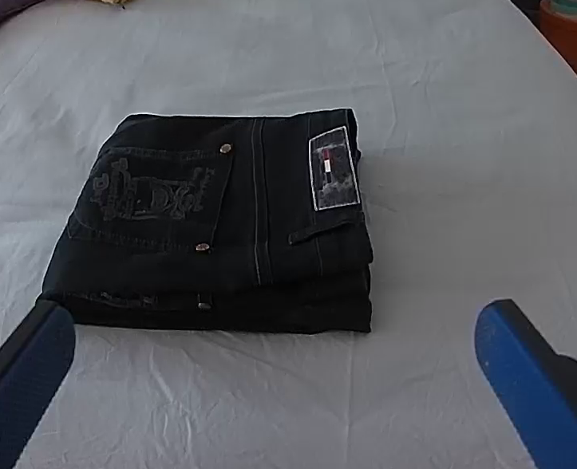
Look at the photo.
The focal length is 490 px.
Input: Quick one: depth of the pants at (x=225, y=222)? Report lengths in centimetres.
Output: ~37.2 cm
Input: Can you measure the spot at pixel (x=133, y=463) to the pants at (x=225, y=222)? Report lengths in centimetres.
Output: ~19.1 cm
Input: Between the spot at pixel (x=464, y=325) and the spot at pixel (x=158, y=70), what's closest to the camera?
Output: the spot at pixel (x=464, y=325)
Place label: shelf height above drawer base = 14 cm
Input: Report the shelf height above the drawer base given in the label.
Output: The shelf height above the drawer base is 14 cm.
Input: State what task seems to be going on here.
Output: Folding clothes
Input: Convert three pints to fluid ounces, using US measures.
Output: Three US pints equal 48 US fluid ounces.
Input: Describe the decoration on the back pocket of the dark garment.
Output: Stitched embroidery design
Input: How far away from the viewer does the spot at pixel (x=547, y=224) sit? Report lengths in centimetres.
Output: ~41.0 cm
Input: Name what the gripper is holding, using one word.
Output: Nothing
